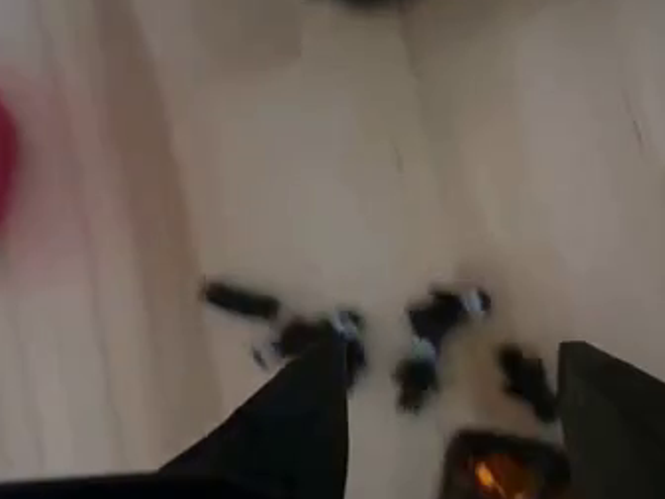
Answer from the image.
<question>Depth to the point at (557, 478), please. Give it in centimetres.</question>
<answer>Maybe 24.0cm.</answer>
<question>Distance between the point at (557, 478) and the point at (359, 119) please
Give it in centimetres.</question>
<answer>~16.9cm</answer>
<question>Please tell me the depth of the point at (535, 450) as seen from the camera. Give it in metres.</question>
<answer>The point at (535, 450) sits about 0.243m away.</answer>
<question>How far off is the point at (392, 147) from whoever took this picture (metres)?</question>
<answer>The depth is 0.275m.</answer>
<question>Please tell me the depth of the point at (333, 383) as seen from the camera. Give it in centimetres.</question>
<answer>8.6cm or so.</answer>
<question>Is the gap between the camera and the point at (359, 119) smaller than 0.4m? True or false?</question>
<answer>true</answer>
